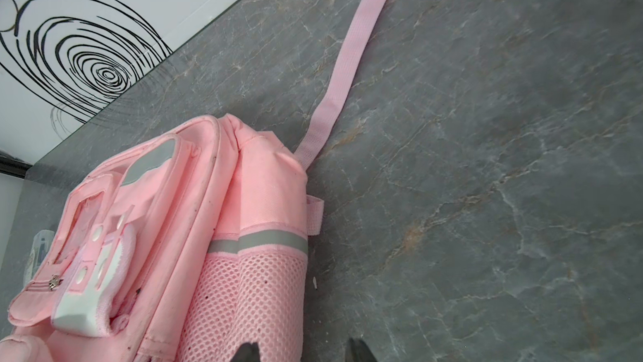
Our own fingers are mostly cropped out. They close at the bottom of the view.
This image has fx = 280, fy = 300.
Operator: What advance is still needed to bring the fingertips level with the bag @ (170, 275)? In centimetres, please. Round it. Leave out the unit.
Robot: 8
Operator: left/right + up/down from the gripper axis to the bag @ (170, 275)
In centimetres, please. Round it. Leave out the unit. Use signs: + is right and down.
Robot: -8, 4
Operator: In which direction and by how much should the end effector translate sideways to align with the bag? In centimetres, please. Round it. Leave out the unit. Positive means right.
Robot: -8
